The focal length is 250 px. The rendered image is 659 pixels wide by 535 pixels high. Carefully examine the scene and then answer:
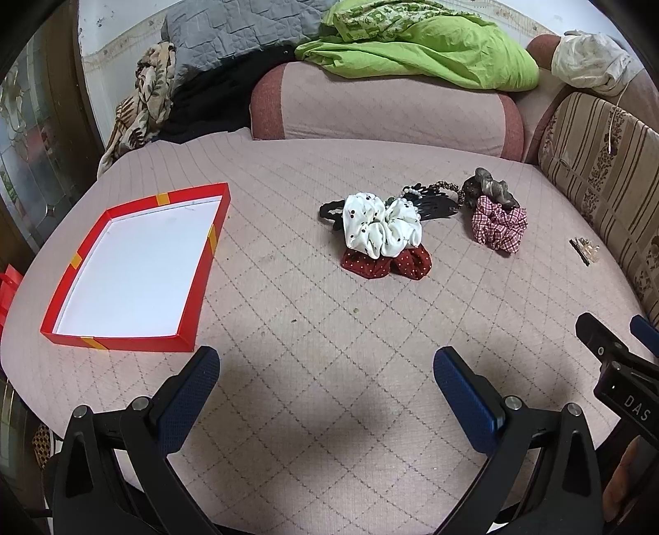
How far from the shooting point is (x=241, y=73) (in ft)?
1.653

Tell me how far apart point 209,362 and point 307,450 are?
0.113 m

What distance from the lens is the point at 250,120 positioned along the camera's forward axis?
615mm

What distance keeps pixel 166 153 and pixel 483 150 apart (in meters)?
0.878

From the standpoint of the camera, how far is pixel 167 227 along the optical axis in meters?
0.315

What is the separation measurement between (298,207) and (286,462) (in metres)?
0.308

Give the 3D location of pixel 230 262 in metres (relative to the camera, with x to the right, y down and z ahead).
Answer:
(-0.112, -0.015, 0.277)

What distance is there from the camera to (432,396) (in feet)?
0.575

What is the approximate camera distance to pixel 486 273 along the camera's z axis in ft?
0.867

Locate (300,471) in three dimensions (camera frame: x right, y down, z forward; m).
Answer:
(-0.020, 0.141, 0.142)

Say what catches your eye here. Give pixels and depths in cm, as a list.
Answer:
- quilted cushion (330, 313): 23.3 cm

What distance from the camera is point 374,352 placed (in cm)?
20.5

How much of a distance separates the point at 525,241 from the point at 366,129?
0.457 m

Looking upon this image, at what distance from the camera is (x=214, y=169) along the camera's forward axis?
452 mm

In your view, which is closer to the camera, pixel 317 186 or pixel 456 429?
pixel 456 429

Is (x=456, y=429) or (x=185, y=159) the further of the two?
(x=185, y=159)

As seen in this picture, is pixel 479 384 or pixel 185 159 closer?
pixel 479 384

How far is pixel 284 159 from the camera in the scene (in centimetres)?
46.4
